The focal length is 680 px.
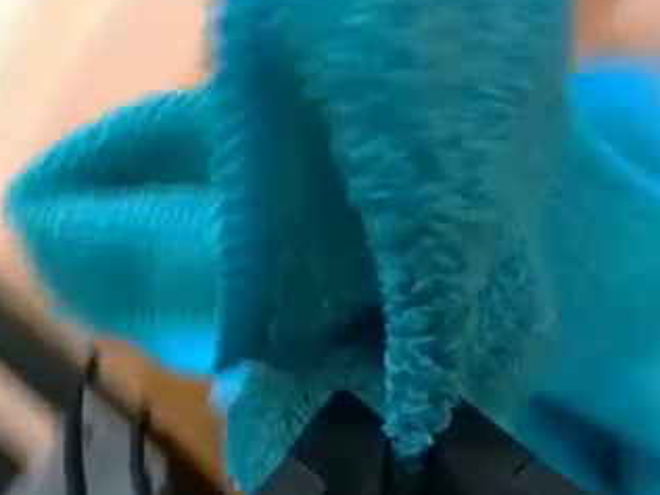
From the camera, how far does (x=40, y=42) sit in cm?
32.2

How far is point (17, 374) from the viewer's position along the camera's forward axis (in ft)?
1.030

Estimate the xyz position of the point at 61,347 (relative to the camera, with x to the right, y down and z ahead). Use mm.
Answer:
(-126, 47, 316)

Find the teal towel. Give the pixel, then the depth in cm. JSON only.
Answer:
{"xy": [406, 358], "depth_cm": 8.7}

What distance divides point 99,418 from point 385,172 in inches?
8.66

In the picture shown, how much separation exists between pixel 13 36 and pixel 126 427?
0.193 metres

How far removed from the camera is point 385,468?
0.242 ft

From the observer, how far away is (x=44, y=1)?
1.056ft

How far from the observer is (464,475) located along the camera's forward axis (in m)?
0.069

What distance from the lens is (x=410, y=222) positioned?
0.089 m

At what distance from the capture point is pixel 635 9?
0.272m

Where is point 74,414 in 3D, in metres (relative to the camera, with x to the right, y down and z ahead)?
(-0.105, 0.069, 0.273)

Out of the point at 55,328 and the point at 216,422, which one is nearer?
the point at 216,422

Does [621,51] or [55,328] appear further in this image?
[55,328]

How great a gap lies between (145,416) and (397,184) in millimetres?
210

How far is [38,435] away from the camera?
309mm

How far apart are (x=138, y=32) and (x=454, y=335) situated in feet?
0.886
